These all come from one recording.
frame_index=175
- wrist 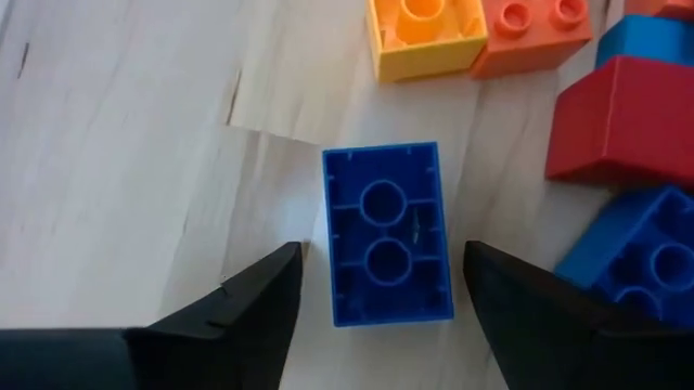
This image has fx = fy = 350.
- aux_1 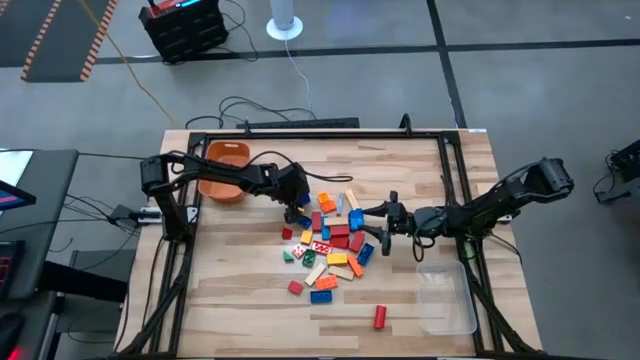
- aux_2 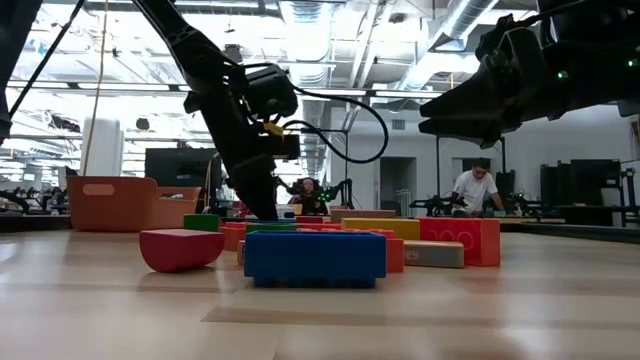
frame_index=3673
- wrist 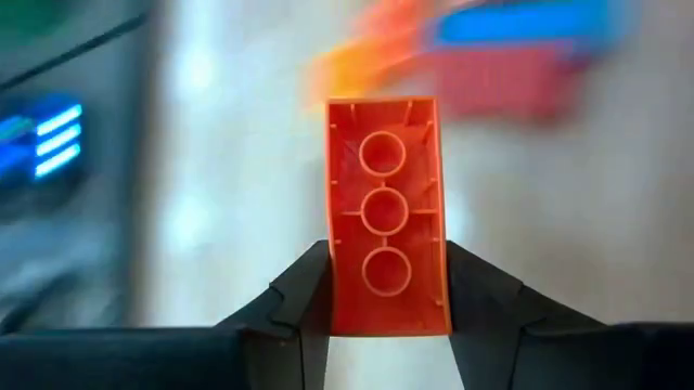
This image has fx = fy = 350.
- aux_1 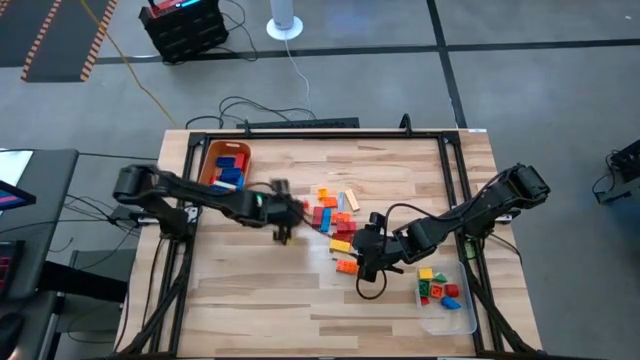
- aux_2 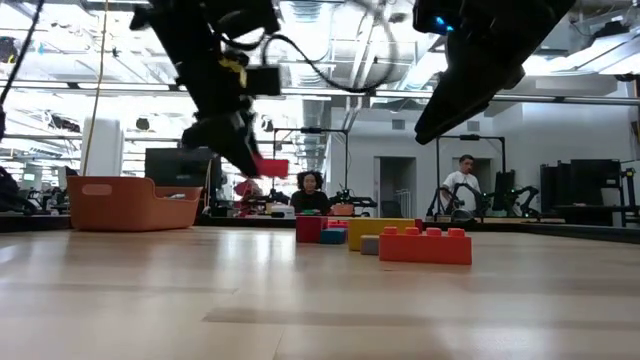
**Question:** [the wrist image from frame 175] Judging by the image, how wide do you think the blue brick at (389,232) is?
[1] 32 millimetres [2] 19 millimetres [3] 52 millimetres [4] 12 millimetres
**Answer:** [1]

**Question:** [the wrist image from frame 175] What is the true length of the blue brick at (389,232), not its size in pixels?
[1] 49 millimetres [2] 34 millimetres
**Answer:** [1]

